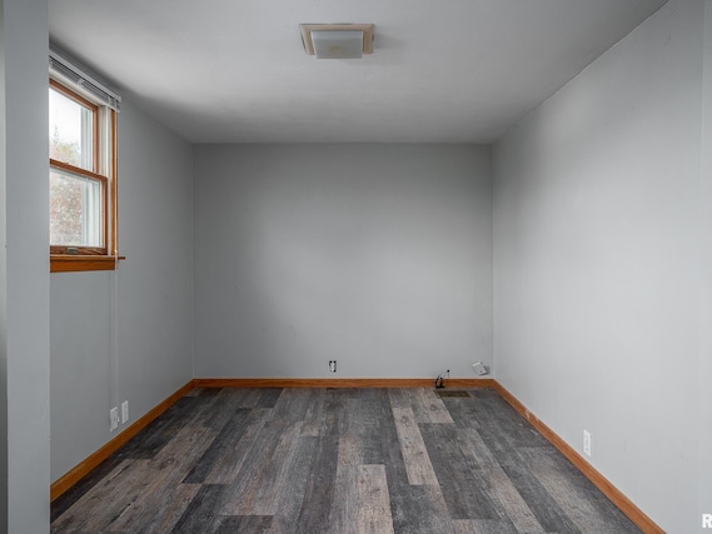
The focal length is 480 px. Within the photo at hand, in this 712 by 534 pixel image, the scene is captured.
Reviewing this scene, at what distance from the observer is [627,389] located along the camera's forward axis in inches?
98.7

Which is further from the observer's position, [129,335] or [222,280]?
[222,280]

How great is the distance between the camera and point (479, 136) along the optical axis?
4.81m

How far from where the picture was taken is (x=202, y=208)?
515 centimetres

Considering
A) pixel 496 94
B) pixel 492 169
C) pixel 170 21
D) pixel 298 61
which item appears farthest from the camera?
pixel 492 169

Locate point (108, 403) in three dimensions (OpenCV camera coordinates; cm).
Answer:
(-171, 94, 332)

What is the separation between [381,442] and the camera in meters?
3.53

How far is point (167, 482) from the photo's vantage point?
288cm

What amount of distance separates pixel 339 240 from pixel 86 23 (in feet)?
10.2

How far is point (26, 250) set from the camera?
5.32ft

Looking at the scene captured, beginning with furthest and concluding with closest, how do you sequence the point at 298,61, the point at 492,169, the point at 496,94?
the point at 492,169
the point at 496,94
the point at 298,61

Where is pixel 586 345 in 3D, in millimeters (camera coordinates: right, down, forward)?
(1446, 495, 2971)

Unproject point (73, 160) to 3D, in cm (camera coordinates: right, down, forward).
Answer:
(-180, -68, 306)

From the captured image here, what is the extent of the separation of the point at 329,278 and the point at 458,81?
8.31 feet

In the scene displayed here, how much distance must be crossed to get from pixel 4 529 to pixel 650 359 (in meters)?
2.70

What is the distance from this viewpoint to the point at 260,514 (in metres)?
2.51

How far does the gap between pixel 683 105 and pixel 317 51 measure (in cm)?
183

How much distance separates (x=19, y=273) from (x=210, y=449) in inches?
87.0

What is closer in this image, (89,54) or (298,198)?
(89,54)

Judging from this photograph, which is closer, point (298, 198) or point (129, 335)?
point (129, 335)

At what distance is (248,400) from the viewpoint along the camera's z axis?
4.59 metres

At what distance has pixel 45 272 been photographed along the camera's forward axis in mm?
1724

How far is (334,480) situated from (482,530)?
940 mm
